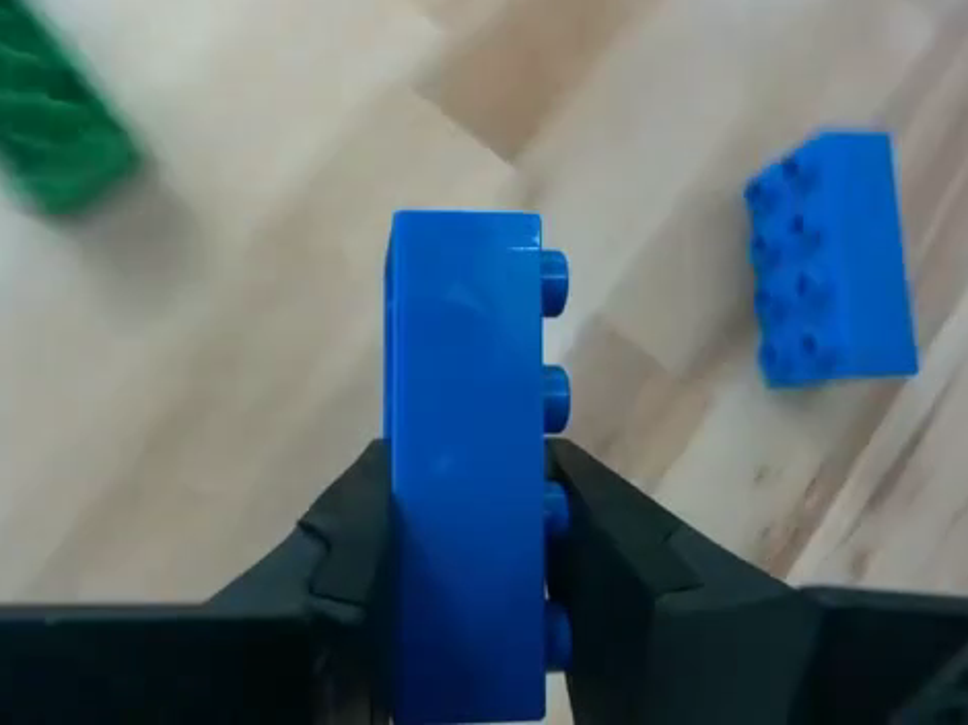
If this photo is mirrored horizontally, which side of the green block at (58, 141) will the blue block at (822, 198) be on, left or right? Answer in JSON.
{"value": "left"}
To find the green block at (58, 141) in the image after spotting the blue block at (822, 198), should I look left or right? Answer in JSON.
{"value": "left"}
